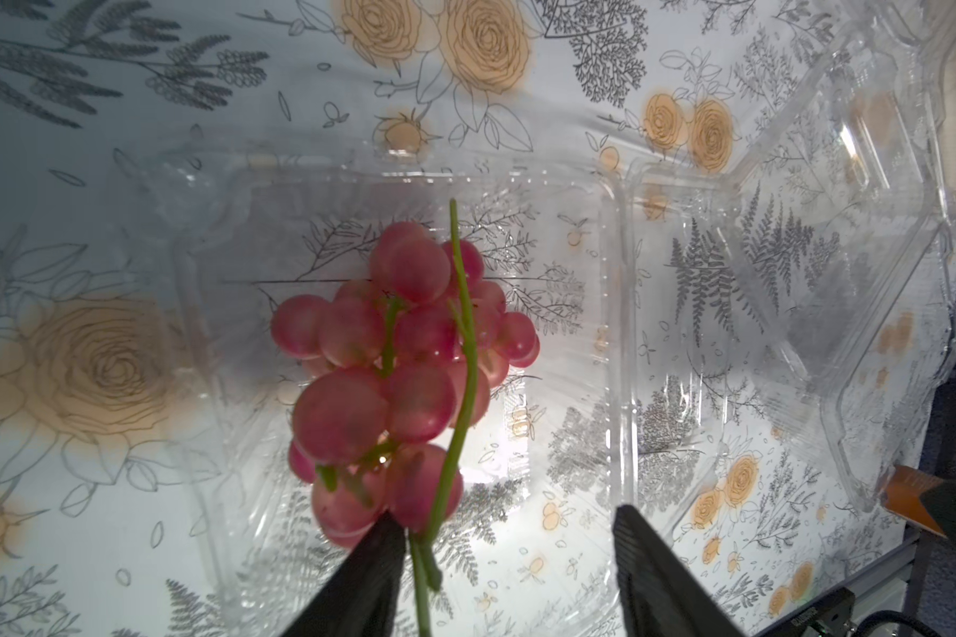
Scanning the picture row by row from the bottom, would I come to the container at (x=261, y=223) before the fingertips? no
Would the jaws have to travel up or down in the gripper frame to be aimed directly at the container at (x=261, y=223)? up
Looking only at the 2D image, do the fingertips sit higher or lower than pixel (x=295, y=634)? higher
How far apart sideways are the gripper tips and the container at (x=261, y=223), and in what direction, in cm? left by 8.4 centimetres
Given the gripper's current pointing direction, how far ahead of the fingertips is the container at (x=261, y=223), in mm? around 63 millimetres
